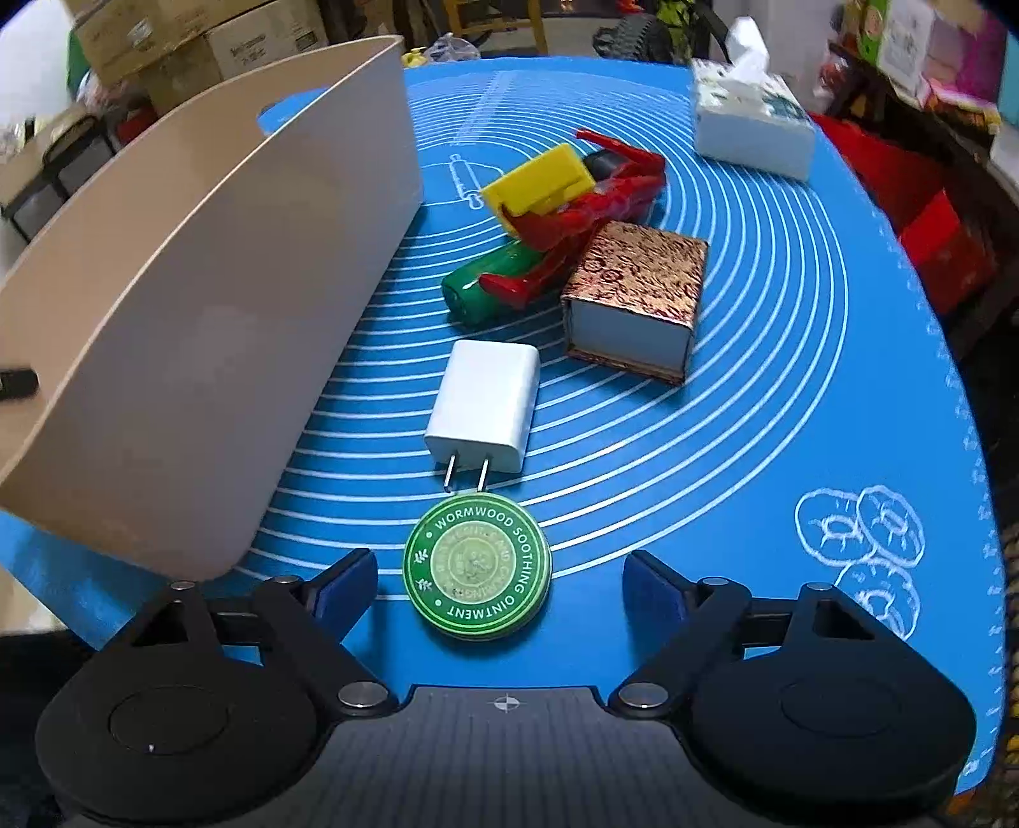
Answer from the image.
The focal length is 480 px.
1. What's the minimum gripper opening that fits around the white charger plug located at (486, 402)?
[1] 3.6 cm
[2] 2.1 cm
[1] 3.6 cm
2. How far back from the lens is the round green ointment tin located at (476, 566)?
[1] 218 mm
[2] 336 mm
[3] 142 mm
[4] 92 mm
[3] 142 mm
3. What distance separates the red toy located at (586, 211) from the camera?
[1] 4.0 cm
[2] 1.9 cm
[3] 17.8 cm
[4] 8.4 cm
[3] 17.8 cm
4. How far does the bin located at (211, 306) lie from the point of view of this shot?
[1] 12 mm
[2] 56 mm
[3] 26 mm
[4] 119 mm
[4] 119 mm
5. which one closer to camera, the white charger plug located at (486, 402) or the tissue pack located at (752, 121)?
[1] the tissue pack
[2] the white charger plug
[2] the white charger plug
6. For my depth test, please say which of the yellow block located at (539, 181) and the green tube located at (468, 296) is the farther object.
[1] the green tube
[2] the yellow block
[1] the green tube
